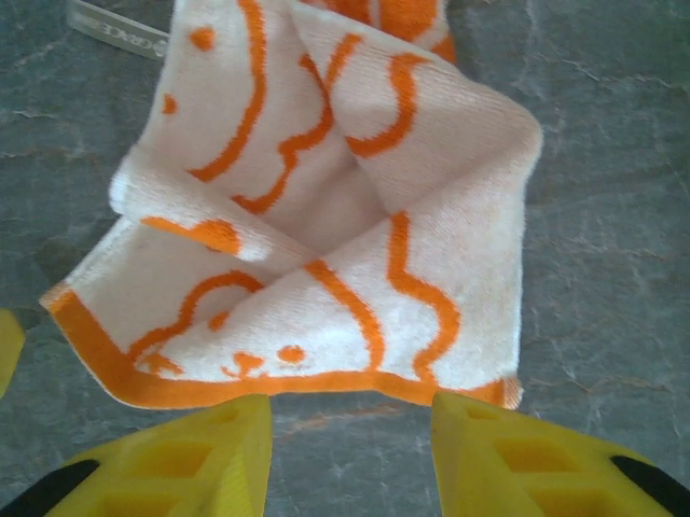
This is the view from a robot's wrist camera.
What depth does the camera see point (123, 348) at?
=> I'd estimate 0.202 meters.
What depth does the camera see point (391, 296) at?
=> I'd estimate 0.150 meters.
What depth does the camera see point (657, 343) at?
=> I'd estimate 0.173 meters.
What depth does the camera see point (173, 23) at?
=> I'd estimate 0.193 meters.
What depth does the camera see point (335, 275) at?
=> I'd estimate 0.151 meters.
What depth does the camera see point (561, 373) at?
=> I'd estimate 0.179 meters.
